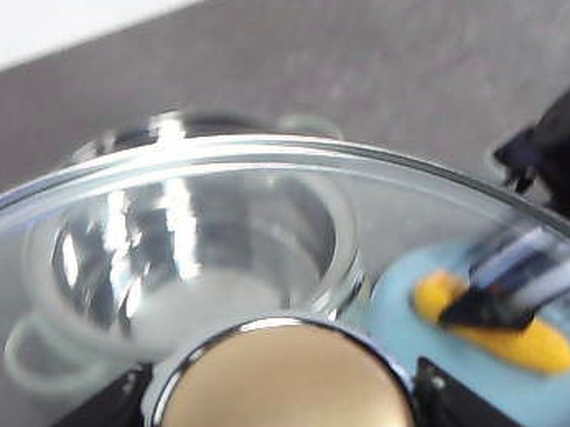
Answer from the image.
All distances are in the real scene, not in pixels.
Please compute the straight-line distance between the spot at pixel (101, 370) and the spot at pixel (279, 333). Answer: 41.8 centimeters
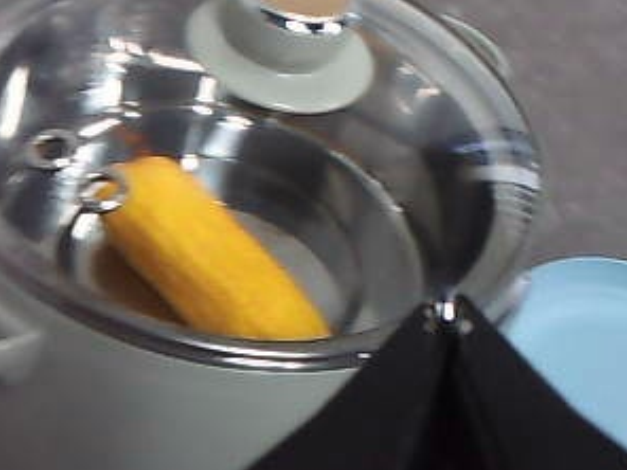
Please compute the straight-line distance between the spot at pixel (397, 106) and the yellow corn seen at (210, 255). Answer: 12.1 centimeters
